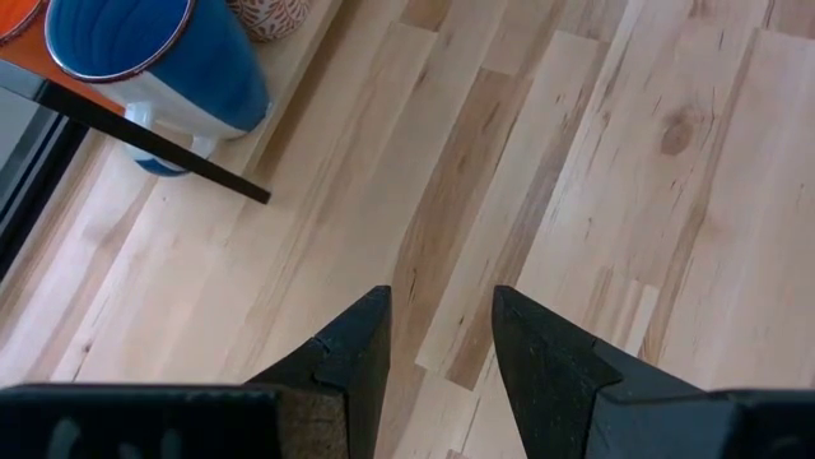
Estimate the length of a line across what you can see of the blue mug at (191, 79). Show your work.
Physical size ≈ 10.5 cm
Edge pixels: (78, 79), (264, 79)
Size in pixels = 264 - 78 = 186 px
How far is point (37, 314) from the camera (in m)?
0.351
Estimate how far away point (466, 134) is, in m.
0.319
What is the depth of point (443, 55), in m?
0.337
